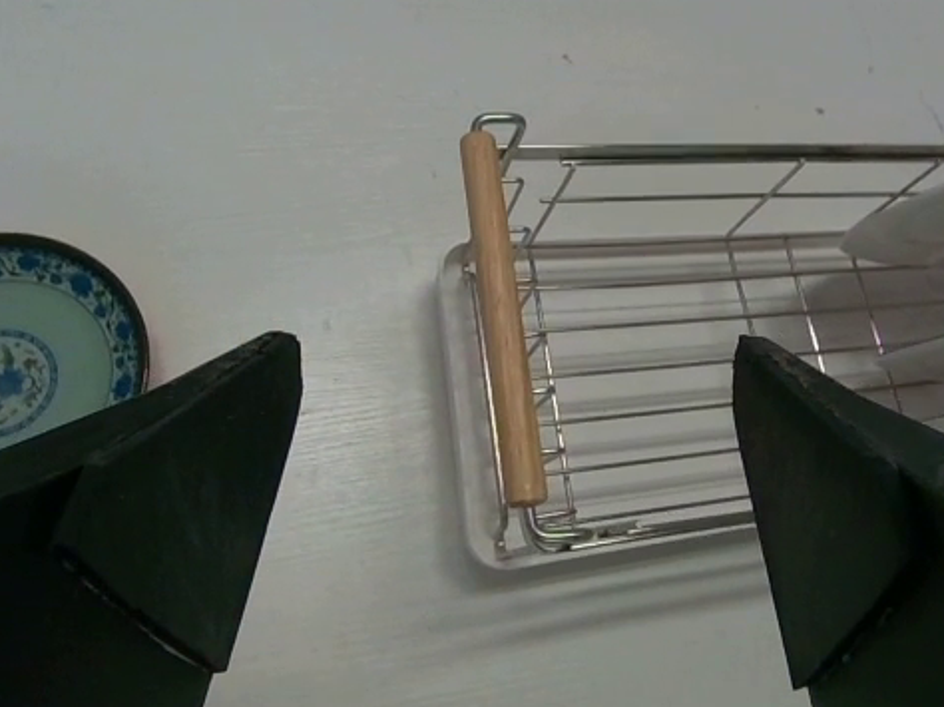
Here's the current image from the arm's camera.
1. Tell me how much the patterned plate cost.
Can't tell from the photo.
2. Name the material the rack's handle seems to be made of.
Light brown wood.
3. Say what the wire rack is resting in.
The wire rack is resting in a shallow, pale tray.
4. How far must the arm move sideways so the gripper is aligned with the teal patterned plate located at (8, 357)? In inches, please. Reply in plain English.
Best guess: 10 in left.
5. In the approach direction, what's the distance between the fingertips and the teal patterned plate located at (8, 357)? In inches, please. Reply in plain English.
5 in ahead.
